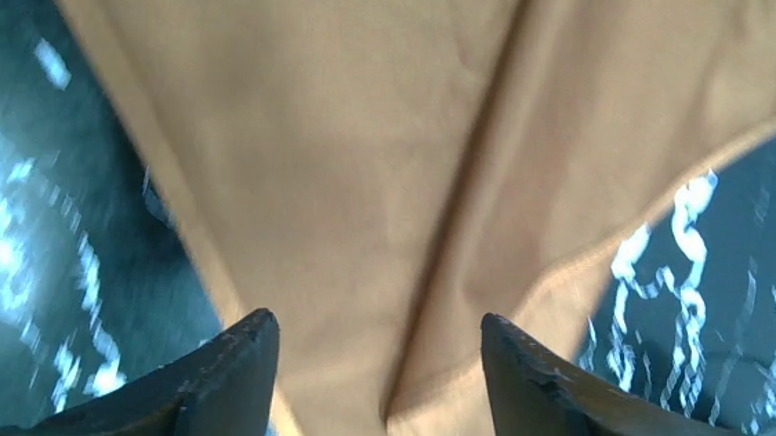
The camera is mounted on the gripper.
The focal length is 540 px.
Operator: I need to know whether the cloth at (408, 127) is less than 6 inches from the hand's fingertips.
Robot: yes
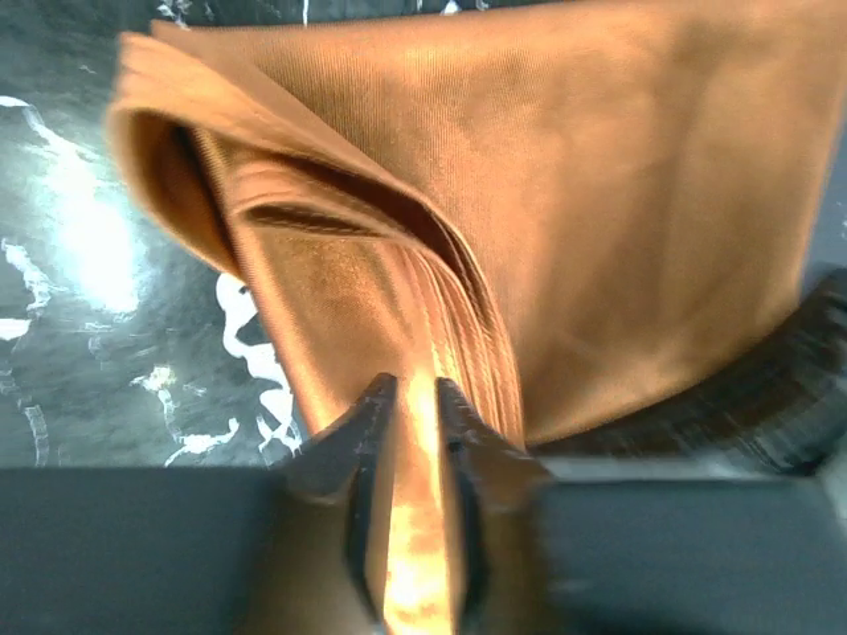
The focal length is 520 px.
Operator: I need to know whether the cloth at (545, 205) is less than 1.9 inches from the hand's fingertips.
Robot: no
